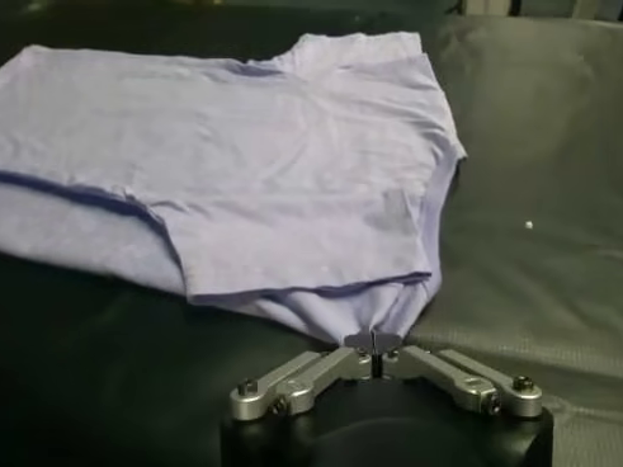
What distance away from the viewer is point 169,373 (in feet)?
0.83

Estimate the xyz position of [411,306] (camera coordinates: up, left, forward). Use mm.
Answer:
(-43, -60, 242)

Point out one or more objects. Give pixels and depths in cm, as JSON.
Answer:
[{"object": "shirt", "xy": [235, 165], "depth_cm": 36.3}]

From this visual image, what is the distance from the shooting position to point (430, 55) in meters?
0.48

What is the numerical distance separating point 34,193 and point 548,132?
0.45 m

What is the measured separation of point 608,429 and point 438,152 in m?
0.23

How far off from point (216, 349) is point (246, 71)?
12.95 inches

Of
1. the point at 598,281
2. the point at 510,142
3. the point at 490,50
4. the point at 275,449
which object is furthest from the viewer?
the point at 490,50

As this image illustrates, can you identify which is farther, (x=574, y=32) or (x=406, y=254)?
(x=574, y=32)

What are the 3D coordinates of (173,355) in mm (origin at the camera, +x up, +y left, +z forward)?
(-74, 83, 259)

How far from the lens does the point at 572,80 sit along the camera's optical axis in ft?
1.34

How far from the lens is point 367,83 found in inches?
17.13

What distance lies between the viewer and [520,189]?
0.31m

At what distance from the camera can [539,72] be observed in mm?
426

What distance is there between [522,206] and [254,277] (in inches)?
8.01

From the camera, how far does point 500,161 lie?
339mm

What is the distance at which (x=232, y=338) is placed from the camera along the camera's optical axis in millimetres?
261

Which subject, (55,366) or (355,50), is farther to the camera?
(355,50)
